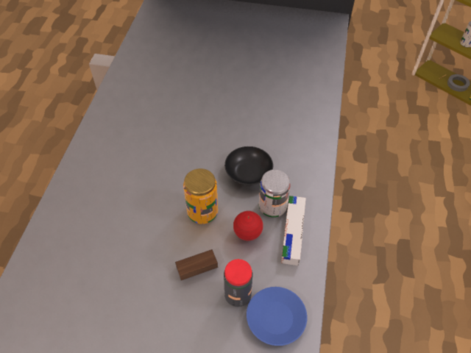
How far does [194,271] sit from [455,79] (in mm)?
2138

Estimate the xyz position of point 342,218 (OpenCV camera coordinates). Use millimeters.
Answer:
(485, 192, 2194)

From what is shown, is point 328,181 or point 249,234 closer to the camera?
point 249,234

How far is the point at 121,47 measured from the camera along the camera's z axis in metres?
1.83

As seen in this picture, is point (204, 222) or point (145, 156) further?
point (145, 156)

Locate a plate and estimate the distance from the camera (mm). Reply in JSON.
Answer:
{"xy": [277, 315], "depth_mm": 1211}

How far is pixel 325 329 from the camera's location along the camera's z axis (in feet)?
6.21

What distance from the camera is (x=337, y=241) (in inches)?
83.65

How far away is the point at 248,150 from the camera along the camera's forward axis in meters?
1.50

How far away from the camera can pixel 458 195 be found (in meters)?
2.27

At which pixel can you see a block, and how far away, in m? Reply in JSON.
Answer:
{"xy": [196, 265], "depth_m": 1.263}

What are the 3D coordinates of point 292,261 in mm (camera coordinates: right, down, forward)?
(151, 225, 1282)

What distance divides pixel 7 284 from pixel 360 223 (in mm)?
1478

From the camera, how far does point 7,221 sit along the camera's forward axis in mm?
2180

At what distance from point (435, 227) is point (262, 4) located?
4.048 feet

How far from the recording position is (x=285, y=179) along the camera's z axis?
4.292ft

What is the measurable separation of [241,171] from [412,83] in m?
1.66

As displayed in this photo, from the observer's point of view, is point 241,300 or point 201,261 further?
point 201,261

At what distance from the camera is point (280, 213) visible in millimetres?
1374
